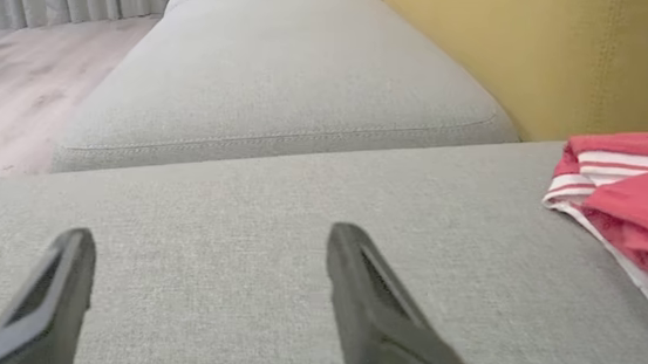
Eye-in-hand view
Question: Depth reading at the point at (42,52) in inches?
Answer: 106.5 inches

Question: Which lies at the greater depth: the point at (163,74) or the point at (461,53)?
Answer: the point at (461,53)

Question: Estimate depth: the point at (176,218). Use inches.
Answer: 14.1 inches

Question: Tell me how far into the scene the point at (245,221) sits, measured from the camera. Use inches.
Answer: 14.0 inches

Question: Range to the point at (495,258) in inches?
Answer: 12.8 inches

Question: Find the depth of the point at (189,219). Use inches.
Answer: 14.1 inches

